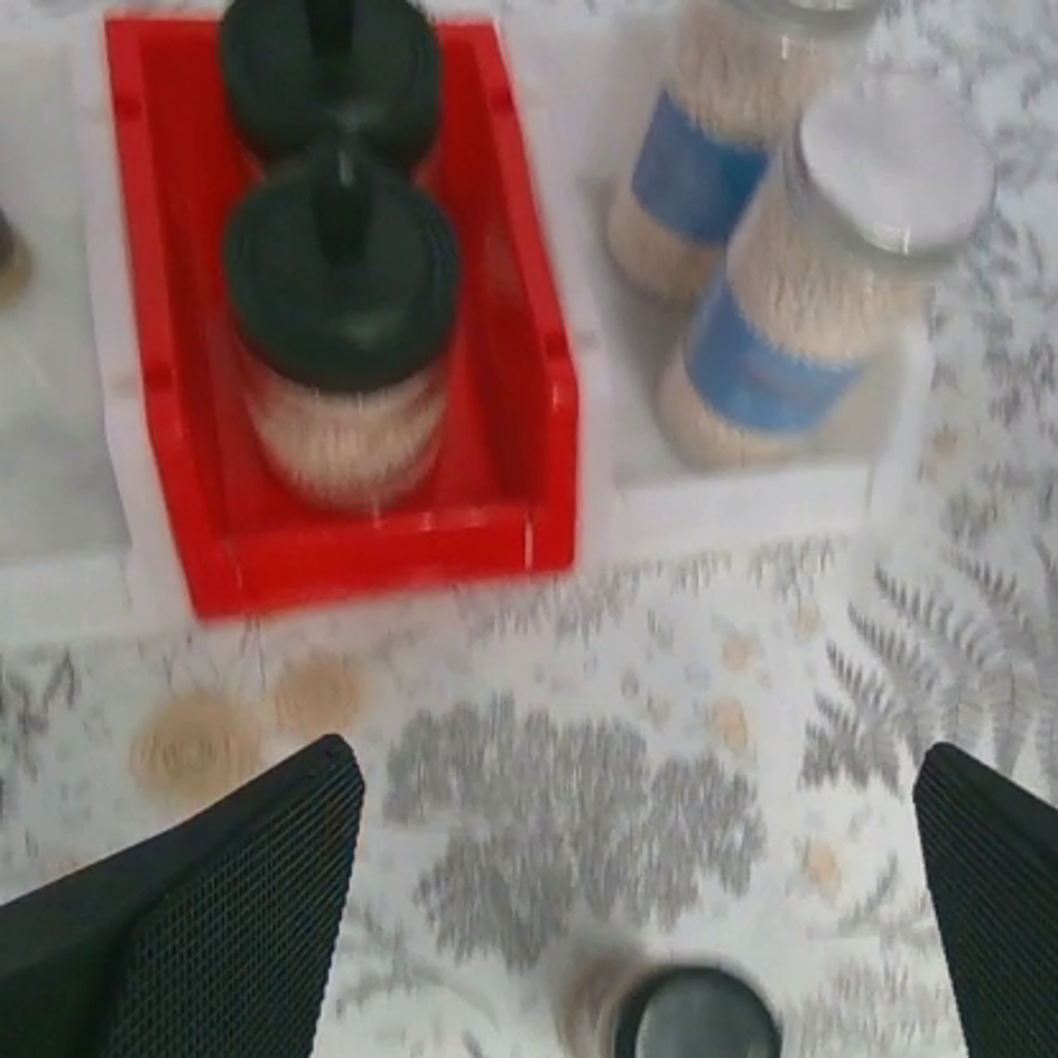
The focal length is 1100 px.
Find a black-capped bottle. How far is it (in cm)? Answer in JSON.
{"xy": [325, 62], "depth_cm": 29.9}
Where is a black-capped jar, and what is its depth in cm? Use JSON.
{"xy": [340, 243], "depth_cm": 27.7}
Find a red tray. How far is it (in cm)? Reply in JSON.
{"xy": [274, 554], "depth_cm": 33.0}
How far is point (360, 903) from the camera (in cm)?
35.2
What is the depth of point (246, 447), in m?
0.37
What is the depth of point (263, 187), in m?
0.28
